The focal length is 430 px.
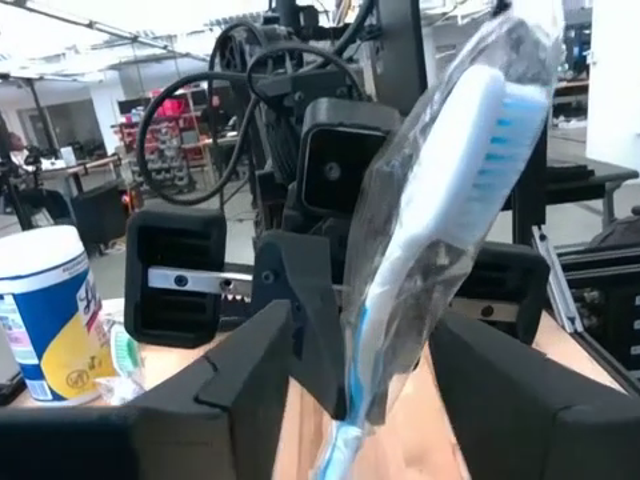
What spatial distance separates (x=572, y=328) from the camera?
0.61m

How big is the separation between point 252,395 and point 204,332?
149 mm

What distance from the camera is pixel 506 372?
7.0cm

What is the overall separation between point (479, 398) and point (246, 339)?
45 mm

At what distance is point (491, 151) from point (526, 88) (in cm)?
1.2

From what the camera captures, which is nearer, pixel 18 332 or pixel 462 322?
pixel 462 322

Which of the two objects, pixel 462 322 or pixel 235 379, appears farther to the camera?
pixel 462 322

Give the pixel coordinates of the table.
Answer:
[598,178]

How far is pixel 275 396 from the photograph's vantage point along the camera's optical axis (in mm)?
87

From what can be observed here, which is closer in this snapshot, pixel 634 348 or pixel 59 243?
pixel 59 243

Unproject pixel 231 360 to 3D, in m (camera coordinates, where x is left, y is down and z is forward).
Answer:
(0.015, 0.021, 0.073)

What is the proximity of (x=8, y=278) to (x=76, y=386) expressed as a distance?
0.17 m

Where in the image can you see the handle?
(356, 387)

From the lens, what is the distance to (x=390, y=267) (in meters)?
0.10

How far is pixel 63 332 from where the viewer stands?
21.44 inches

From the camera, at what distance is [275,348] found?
0.09 metres

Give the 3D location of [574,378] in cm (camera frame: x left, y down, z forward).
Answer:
(-4.0, 2.2, 6.7)

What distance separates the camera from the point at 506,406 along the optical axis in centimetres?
7.0

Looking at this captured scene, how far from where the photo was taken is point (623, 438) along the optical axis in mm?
46
